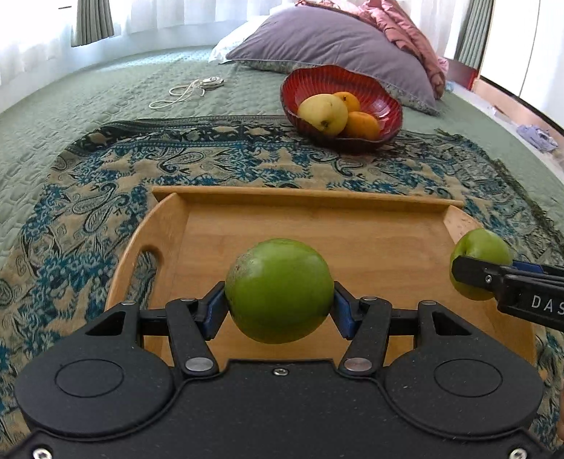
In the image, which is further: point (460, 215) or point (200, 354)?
point (460, 215)

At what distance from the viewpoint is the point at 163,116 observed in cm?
45.5

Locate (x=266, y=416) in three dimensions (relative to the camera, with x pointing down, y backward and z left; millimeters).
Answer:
(38, -45, 3)

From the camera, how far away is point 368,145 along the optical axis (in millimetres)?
373

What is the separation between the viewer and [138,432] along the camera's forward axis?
0.036 metres

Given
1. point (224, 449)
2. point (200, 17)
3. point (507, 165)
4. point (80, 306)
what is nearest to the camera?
point (224, 449)

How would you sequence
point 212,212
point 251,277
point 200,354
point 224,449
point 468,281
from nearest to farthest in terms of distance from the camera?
1. point 224,449
2. point 200,354
3. point 251,277
4. point 468,281
5. point 212,212

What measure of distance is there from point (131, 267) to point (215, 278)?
69 millimetres

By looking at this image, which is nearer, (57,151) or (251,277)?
(251,277)

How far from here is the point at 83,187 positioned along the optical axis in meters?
0.280

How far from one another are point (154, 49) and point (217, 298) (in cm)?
159.8

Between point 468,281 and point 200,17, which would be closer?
point 468,281

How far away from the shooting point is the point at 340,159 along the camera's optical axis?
0.366m

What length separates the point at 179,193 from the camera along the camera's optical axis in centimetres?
25.6

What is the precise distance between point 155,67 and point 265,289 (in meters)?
1.032

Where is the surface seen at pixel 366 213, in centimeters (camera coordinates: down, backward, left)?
(-1.7, -28.4, -9.2)

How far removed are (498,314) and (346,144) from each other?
0.991ft

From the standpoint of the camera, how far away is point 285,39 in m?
0.675

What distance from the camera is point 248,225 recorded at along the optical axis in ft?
0.840

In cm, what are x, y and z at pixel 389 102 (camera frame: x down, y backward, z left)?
(-23.1, -42.7, -19.7)

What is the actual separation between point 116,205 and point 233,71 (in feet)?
2.147

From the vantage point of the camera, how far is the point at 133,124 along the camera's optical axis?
385mm

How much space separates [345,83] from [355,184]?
253mm
